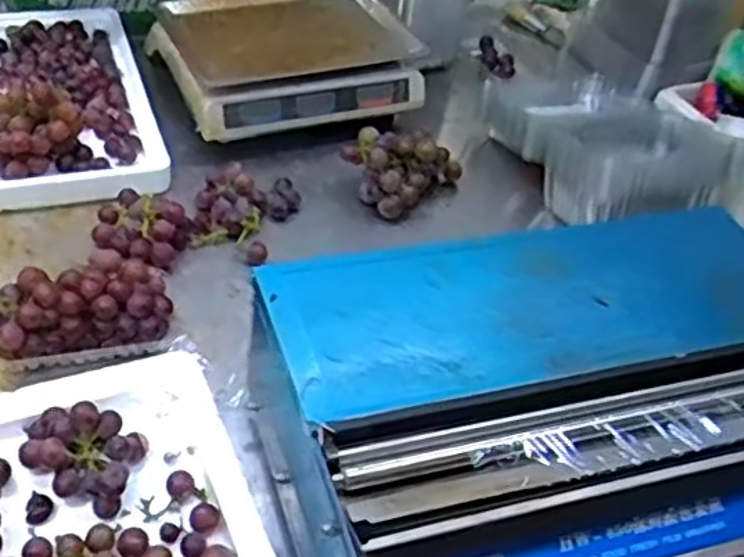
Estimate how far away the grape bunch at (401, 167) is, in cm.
106.3
